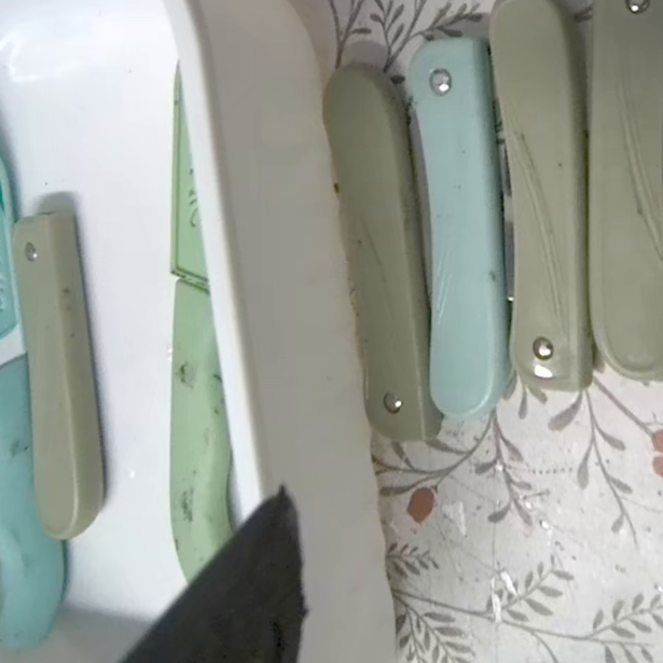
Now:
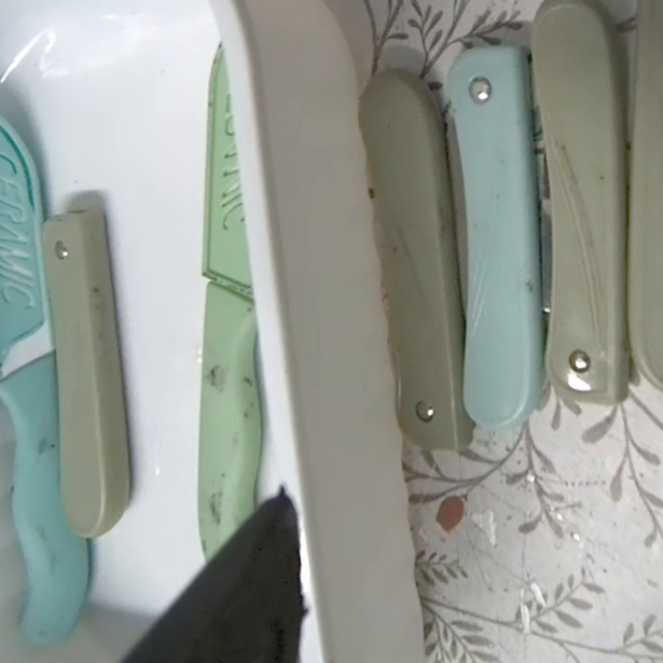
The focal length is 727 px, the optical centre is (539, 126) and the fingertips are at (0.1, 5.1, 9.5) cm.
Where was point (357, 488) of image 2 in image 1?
[326, 482]
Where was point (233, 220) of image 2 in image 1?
[197, 217]
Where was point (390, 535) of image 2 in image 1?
[361, 528]
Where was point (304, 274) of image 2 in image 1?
[260, 268]
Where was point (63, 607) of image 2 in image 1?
[38, 610]
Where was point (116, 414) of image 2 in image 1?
[89, 415]
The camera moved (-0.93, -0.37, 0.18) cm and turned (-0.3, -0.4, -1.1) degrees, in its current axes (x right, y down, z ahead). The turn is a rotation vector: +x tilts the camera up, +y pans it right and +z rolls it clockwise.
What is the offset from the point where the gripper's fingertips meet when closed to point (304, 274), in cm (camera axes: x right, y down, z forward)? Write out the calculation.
Same point in image 1: (260, 268)
Lens distortion: small
Without the rotation = (260, 268) rotated by (0.3, 0.4, 1.1) degrees = (263, 258)
Parallax in x = 263 - 304 = -41 px
Pixels from centre = 263 - 539 = -276 px
Depth = (focal length * move right - pixels from centre * move ahead) / parallax = (727 * (-0.93) - (-276) * 0.18) / (-41) = (-676.11 - (-49.68)) / (-41) = -626.43 / (-41) = 15.3 cm
Right of the camera ~ -4.9 cm
Down from the camera ~ 2.9 cm
From the fingertips = (right, down, depth) - fingertips = (-4.9, 2.9, 15.3) - (0.1, 5.1, 9.5) = (-5.0, -2.2, 5.8) cm
Would the fingertips close on that exact spot? no
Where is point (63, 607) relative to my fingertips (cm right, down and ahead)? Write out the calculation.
Same point in image 1: (38, 610)
Lens distortion: small
Without the rotation = (38, 610) rotated by (0.3, 0.4, 1.1) degrees = (38, 593)
Parallax in x = 38 - 63 = -25 px
Pixels from centre = 38 - 539 = -501 px
Depth = (focal length * move right - pixels from centre * move ahead) / parallax = (727 * (-0.93) - (-501) * 0.18) / (-25) = (-676.11 - (-90.18)) / (-25) = -585.93 / (-25) = 23.4 cm
Right of the camera ~ -15.4 cm
Down from the camera ~ 14.5 cm
From the fingertips = (right, down, depth) - fingertips = (-15.4, 14.5, 23.4) - (0.1, 5.1, 9.5) = (-15.5, 9.4, 13.9) cm
Would the fingertips close on that exact spot? no
